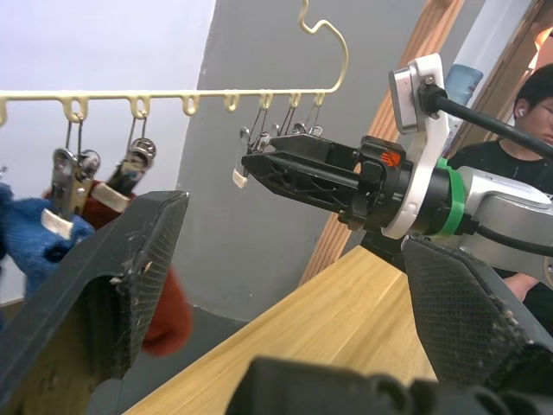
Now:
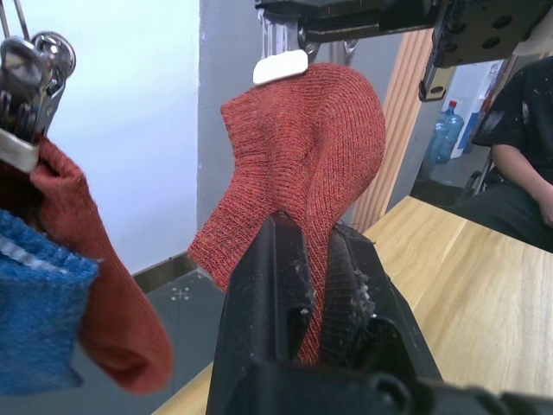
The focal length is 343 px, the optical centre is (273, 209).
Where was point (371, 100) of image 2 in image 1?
moved
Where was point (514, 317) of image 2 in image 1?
[421, 353]
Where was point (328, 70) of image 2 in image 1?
moved
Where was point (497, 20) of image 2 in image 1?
moved
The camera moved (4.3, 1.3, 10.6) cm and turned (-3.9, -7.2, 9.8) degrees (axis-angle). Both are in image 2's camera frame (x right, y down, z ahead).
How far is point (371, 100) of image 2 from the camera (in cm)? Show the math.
In image 1: it moved, so can't triangulate
Estimated depth ≈ 10.6 cm
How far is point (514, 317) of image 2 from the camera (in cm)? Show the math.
In image 1: (421, 353)
Lens distortion: too large to triangulate
Estimated depth ≈ 37.7 cm
